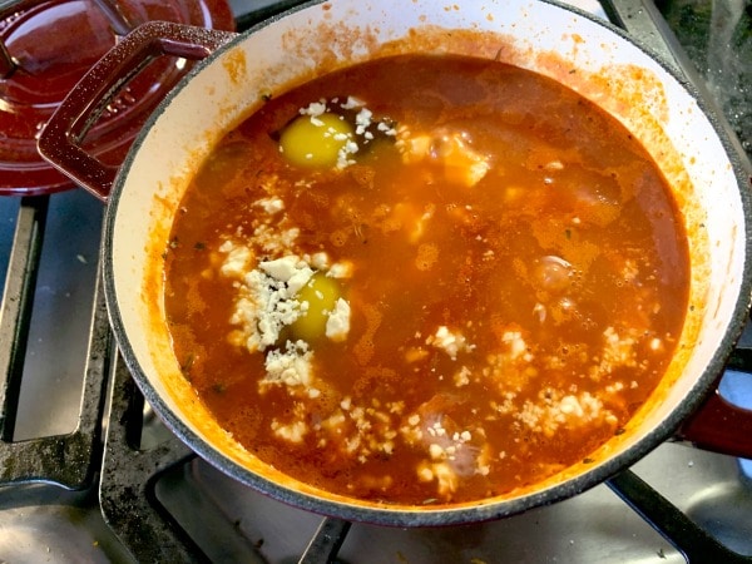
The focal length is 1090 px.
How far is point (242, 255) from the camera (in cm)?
49.2
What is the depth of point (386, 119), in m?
0.535
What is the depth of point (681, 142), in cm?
49.1
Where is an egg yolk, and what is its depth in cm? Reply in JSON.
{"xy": [316, 141], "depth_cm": 52.4}
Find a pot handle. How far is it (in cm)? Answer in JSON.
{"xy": [107, 87], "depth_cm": 48.4}
